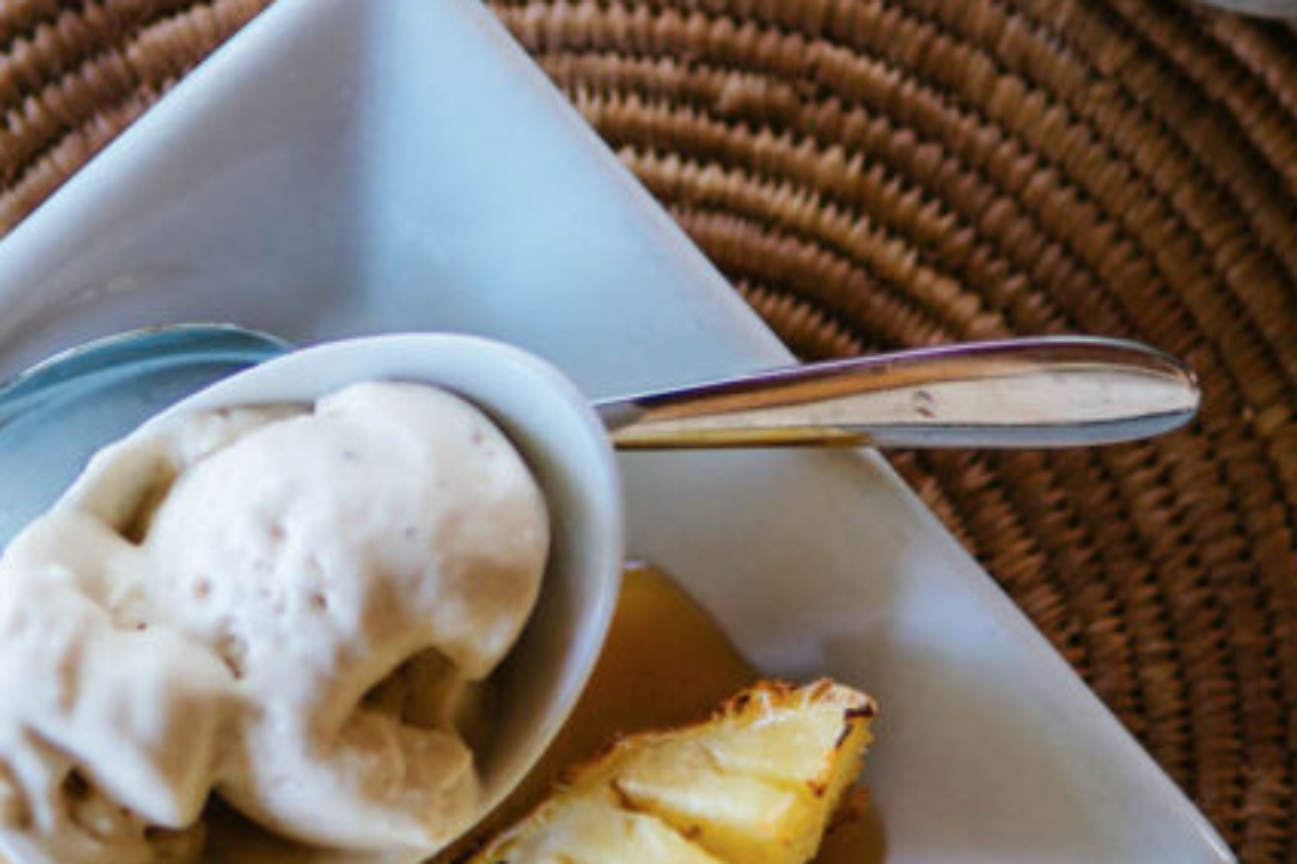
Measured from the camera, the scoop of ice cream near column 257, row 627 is 16.4 inches away.
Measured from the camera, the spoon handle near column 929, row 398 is 18.2 inches away.
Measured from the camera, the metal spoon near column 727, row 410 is 18.0 inches away.
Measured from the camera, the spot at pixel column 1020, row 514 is 20.1 inches away.
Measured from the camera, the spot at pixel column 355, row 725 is 16.6 inches away.
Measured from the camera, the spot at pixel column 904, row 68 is 20.2 inches away.
